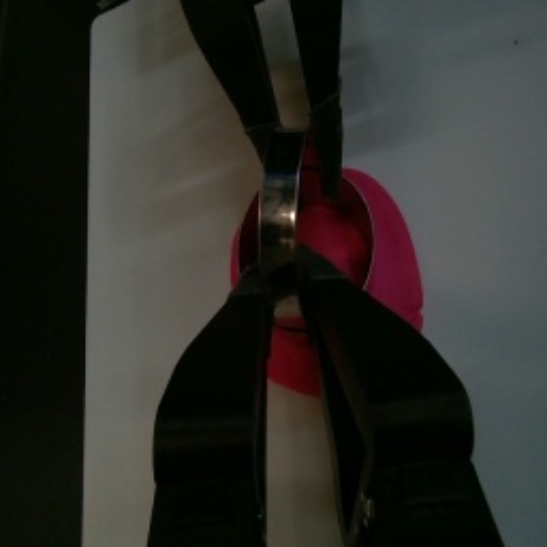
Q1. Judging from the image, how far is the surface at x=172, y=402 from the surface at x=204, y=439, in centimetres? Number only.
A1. 1.0

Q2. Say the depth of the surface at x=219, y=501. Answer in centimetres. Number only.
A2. 6.7

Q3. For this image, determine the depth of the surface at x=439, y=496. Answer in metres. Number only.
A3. 0.066

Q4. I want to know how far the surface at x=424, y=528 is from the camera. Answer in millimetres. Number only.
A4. 62

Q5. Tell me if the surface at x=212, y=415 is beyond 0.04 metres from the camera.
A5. Yep

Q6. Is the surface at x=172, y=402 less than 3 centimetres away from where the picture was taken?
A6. Nope

